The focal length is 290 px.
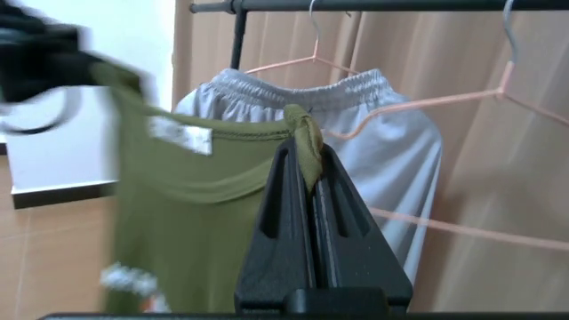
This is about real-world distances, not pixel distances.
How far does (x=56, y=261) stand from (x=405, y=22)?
1508mm

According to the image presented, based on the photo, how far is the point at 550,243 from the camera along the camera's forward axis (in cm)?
37.8

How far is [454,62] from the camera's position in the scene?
0.420 meters

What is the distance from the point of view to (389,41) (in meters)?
0.483

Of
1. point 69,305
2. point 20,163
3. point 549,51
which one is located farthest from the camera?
point 20,163

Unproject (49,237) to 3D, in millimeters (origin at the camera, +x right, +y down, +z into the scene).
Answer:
(-1088, 355, 1304)

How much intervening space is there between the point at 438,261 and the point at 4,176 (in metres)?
2.213

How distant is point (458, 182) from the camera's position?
44.8 centimetres

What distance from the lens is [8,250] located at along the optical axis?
1214mm

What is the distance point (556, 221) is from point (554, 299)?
110mm

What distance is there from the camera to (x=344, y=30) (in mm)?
542

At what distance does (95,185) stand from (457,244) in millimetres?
1770

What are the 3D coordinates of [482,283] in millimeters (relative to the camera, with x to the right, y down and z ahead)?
(312, 192, 445)

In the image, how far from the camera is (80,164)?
1.538m

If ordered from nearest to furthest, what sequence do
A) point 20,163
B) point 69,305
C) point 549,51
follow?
point 549,51 < point 69,305 < point 20,163

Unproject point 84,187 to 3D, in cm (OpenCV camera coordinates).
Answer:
(-111.3, 14.4, 157.3)

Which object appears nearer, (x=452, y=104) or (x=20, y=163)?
(x=452, y=104)

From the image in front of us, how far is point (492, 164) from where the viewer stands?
16.18 inches

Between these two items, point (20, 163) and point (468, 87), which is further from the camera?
point (20, 163)

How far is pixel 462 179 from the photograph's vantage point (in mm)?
442

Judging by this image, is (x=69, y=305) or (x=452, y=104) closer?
(x=452, y=104)

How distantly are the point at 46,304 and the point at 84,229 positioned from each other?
422 millimetres

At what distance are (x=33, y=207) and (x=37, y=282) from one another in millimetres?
590
